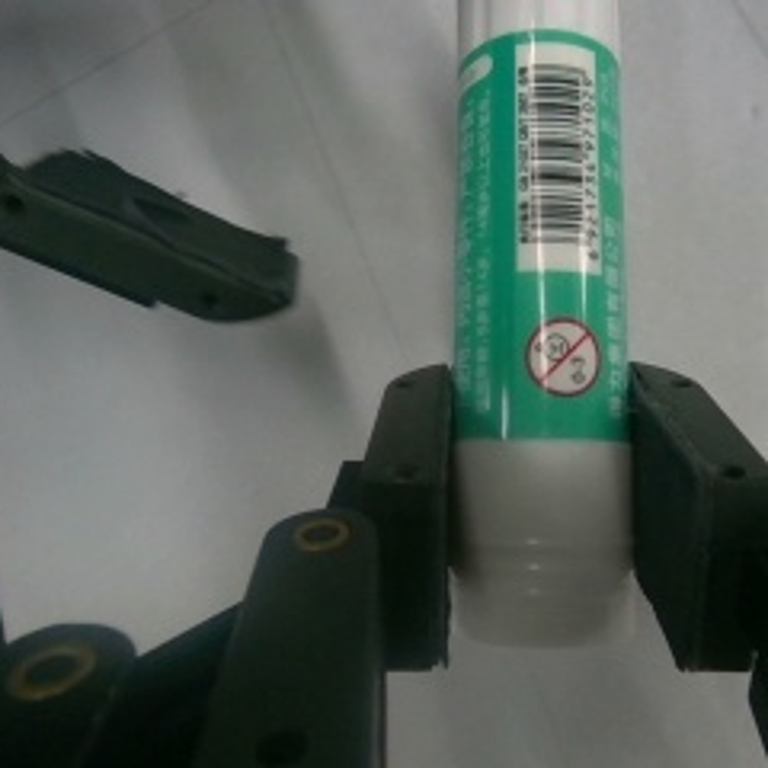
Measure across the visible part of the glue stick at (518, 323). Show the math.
True size ≈ 1.9 cm
Opposite edges: (456, 323), (622, 323)
Size in the image = 622 − 456 = 166 px
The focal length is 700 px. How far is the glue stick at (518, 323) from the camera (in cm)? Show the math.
Distance from the camera = focal length × true size ÷ size in the image = 700 × 1.9 ÷ 166 = 8.0 cm
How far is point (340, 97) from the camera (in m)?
0.15
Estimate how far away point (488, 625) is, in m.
0.07
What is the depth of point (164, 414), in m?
0.15
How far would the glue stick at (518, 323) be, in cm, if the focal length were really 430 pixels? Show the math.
Distance from the camera = focal length × true size ÷ size in the image = 430 × 1.9 ÷ 166 = 4.9 cm
